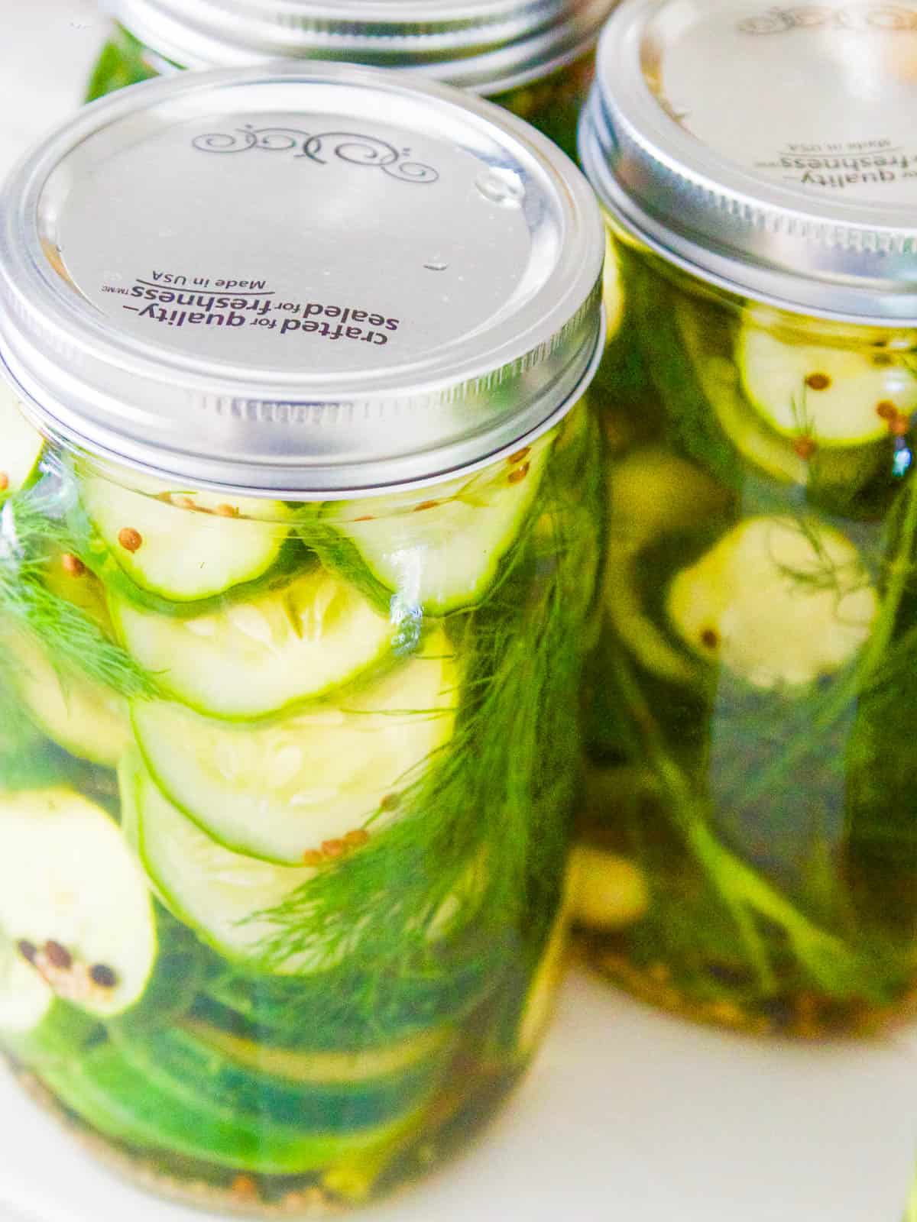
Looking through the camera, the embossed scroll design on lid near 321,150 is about 322 mm away.
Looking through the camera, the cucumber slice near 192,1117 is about 343 mm away.
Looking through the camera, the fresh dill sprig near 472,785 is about 320 mm away.
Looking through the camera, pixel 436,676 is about 304 mm away.
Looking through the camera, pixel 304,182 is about 314 mm away.
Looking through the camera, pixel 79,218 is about 301 mm away.
